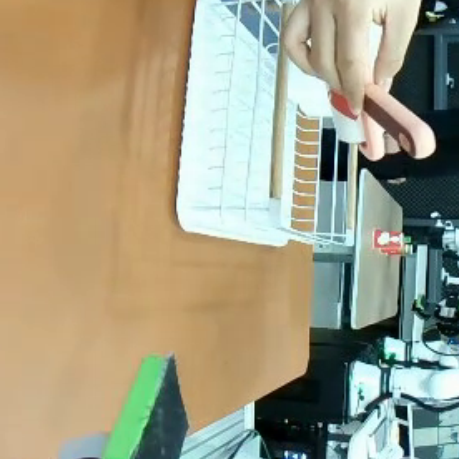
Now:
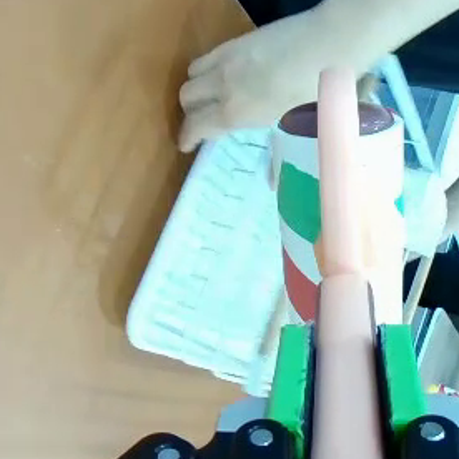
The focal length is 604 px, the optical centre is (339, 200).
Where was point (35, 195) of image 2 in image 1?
[120, 142]
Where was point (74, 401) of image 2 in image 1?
[167, 281]
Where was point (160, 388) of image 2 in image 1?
[209, 260]
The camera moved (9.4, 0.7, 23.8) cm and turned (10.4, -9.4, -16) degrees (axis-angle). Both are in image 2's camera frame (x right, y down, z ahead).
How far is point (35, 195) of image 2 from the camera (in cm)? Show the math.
Match in image 1: (120, 142)
Lens distortion: too large to triangulate
Depth ~ 38.1 cm
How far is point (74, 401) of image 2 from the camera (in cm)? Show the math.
Match in image 1: (167, 281)
Lens distortion: too large to triangulate
Depth ~ 45.0 cm
